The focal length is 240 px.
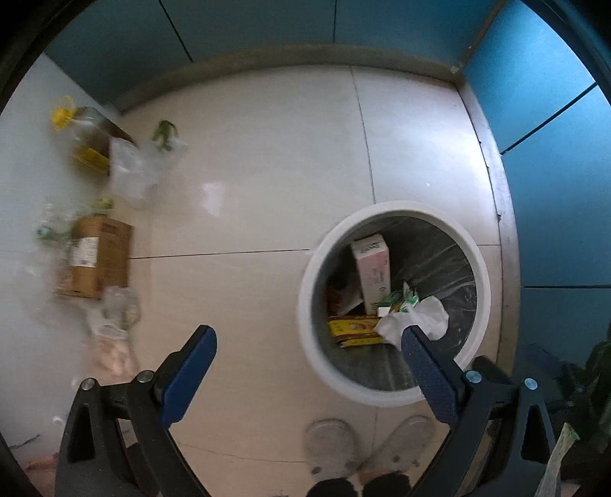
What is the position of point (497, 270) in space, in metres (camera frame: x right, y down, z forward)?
(0.517, 0.039, 0.470)

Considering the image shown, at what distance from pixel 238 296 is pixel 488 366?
46.8 centimetres

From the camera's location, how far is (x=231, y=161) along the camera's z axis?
0.518 metres

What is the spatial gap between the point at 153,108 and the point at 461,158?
3.244ft

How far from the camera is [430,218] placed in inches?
9.91

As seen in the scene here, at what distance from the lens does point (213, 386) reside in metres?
0.473

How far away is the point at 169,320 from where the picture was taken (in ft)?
1.606

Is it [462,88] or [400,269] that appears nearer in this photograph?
[400,269]

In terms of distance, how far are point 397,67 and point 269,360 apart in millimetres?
895

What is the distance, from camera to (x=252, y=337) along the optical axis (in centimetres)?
48.1

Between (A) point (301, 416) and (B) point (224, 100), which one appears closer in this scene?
(A) point (301, 416)

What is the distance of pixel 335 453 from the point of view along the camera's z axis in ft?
1.266

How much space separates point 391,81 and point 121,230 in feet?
2.886

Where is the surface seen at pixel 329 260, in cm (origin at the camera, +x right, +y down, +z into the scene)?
(2.7, 0.5, 27.1)

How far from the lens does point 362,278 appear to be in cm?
32.0

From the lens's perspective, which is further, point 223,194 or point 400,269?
point 223,194

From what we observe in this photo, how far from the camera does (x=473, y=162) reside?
495mm

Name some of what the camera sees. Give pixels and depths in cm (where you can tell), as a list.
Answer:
- cardboard box [95,256]
- round white trash bin [305,306]: 24.0 cm
- pink-white box [370,268]: 31.0 cm
- oil bottle [80,134]
- yellow packet [351,331]: 34.6 cm
